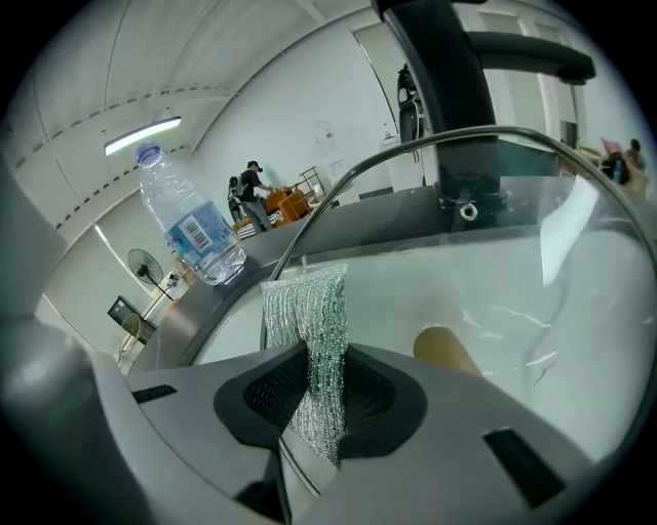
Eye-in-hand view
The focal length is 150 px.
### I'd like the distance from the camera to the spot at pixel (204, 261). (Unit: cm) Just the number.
14.6

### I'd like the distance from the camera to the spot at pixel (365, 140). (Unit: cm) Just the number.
179.8

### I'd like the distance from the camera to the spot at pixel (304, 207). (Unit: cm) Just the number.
249.8

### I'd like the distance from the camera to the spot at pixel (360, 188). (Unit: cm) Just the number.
231.3

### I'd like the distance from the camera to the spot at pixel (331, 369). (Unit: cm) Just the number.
8.8

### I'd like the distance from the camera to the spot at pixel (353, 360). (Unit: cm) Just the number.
8.0

